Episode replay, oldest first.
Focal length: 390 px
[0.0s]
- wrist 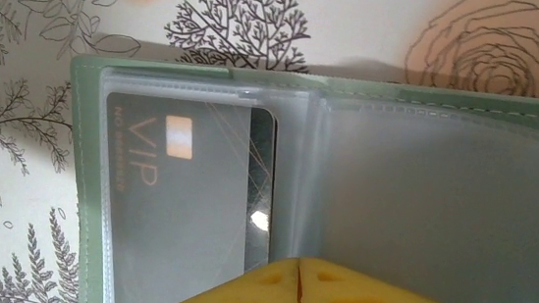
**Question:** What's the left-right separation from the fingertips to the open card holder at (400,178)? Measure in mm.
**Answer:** Right by 23 mm

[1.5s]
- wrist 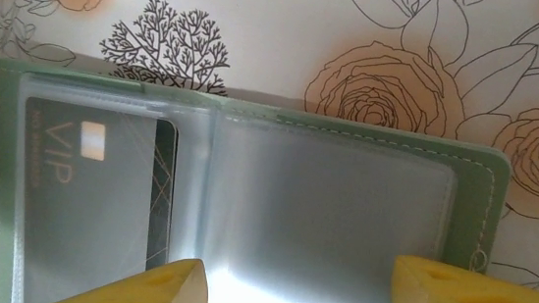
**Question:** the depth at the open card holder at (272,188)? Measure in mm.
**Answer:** Approx. 105 mm

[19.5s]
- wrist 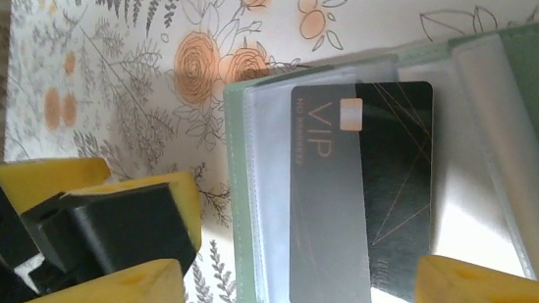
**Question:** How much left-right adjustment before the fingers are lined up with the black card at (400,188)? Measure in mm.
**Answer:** Right by 33 mm

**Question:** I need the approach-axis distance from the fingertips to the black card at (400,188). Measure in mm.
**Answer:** Approx. 33 mm

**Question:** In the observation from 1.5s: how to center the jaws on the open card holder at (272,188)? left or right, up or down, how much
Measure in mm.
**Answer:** Left by 7 mm / up by 12 mm

